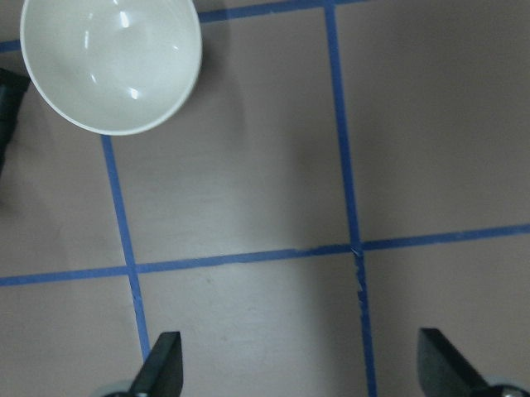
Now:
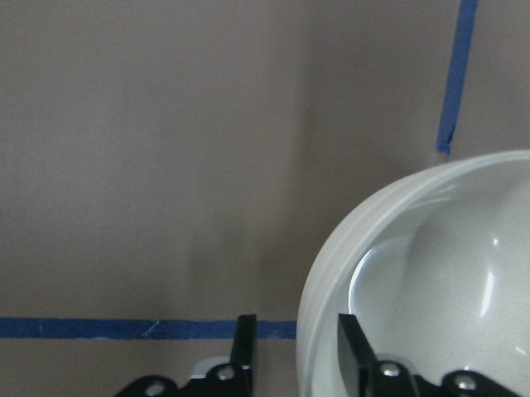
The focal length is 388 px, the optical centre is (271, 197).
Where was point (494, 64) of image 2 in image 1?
out of view
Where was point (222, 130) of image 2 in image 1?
[480, 117]
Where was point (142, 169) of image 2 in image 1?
[442, 143]
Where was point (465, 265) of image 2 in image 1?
out of view
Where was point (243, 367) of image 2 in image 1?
on the gripper
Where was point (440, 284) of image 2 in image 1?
out of view
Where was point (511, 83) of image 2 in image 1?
out of view
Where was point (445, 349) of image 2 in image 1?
out of view
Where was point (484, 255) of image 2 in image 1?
out of view
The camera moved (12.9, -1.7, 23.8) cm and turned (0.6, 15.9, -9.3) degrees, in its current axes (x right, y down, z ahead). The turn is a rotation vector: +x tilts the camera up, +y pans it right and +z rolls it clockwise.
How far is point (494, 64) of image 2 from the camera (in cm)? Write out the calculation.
Match in image 1: out of view, so can't triangulate
Depth by eye ≈ 20.8 cm
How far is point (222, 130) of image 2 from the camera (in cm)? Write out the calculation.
Match in image 1: (480, 117)
Lens distortion: small
Without the rotation = (480, 117) rotated by (-0.6, -15.9, 9.3) degrees = (365, 152)
Shift in x = 365 - 222 = 143 px
Pixels from centre = 365 - 271 = 94 px
Depth = (focal length × move right - pixels from centre × move ahead) / shift = (388 × 12.9 - 94 × 23.8) / 143 = (5005.2 - 2237.2) / 143 = 2768 / 143 = 19.4 cm
